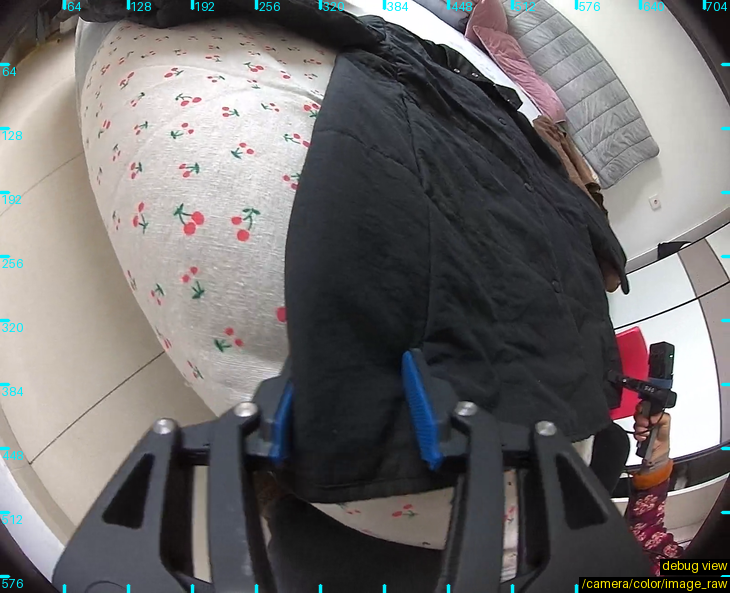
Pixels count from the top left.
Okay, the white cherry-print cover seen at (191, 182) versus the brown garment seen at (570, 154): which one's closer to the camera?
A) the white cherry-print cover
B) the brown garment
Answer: A
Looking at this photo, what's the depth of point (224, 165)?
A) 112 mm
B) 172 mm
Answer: A
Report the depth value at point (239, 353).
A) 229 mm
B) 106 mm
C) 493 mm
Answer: B
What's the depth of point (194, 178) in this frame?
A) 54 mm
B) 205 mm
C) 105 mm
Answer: C
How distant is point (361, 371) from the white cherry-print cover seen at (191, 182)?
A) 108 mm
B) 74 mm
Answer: A
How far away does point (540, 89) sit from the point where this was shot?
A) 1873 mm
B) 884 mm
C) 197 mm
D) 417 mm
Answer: B
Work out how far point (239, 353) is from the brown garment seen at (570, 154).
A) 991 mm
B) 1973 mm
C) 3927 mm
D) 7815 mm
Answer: A
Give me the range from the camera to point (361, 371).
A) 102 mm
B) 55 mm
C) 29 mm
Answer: A
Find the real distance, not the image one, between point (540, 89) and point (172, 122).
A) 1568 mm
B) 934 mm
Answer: A
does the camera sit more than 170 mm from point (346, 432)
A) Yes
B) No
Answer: B
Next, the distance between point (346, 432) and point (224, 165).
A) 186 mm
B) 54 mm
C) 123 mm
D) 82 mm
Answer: C
